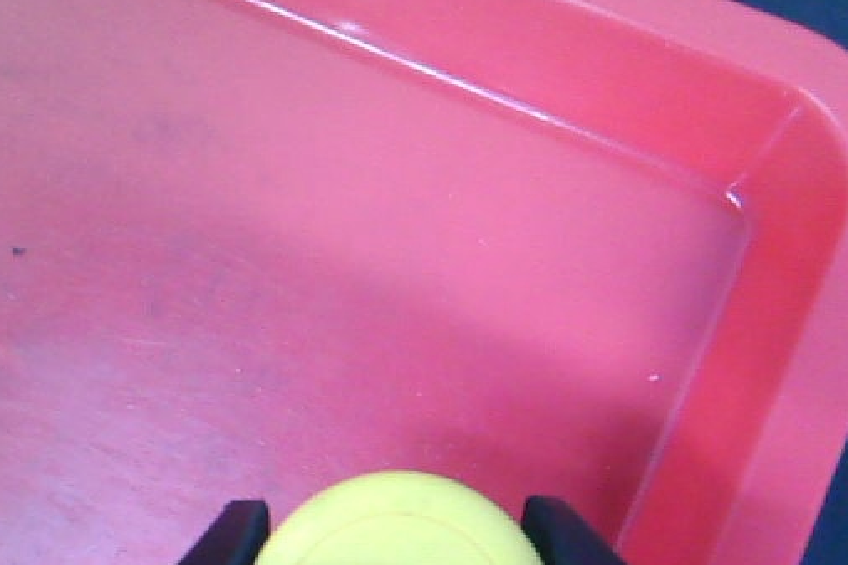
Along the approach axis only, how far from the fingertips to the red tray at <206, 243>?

10.4 cm

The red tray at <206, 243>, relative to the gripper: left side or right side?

left

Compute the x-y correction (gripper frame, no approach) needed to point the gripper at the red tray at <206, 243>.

4.6 cm left and 2.3 cm up

